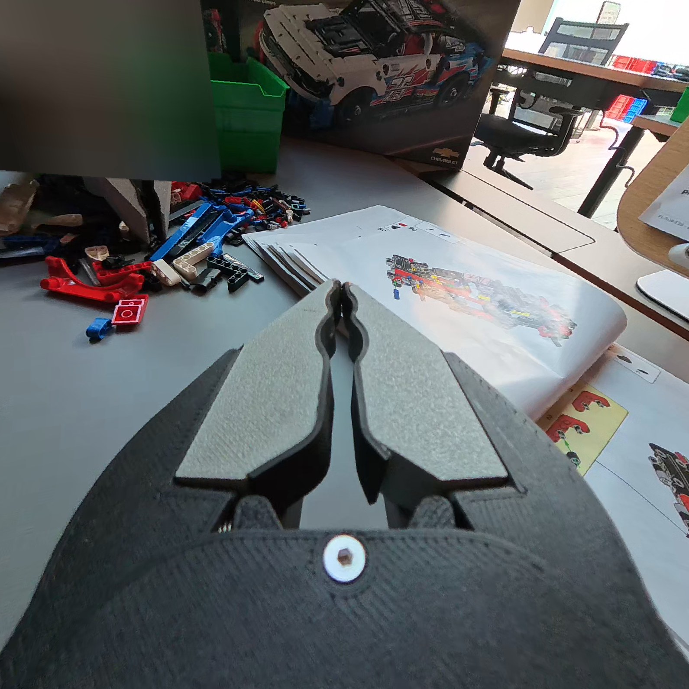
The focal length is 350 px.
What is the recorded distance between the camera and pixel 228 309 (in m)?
0.262

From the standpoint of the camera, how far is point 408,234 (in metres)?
0.367

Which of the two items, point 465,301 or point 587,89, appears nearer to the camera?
point 465,301

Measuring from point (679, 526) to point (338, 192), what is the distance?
427mm

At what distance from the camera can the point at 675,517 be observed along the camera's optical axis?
0.195 m

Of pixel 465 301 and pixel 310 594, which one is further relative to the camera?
pixel 465 301

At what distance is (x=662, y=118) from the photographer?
127.0cm

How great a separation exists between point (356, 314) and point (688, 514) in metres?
0.224

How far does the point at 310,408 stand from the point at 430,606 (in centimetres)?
4.2

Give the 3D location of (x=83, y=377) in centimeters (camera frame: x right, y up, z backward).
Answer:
(-15.3, -1.7, -20.5)

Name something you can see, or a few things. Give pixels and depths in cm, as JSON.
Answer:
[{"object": "open white instruction booklet", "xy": [490, 263], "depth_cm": 32.4}]

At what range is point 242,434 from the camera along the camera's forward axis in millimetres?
74

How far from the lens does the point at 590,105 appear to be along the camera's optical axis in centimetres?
137.7

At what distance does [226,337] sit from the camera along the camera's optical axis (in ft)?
0.796

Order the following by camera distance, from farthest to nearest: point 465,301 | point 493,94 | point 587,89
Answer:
point 493,94, point 587,89, point 465,301

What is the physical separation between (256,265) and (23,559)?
0.753 ft

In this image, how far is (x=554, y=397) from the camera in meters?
0.215

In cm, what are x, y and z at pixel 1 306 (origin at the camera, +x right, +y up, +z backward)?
(-23.2, 2.8, -23.2)
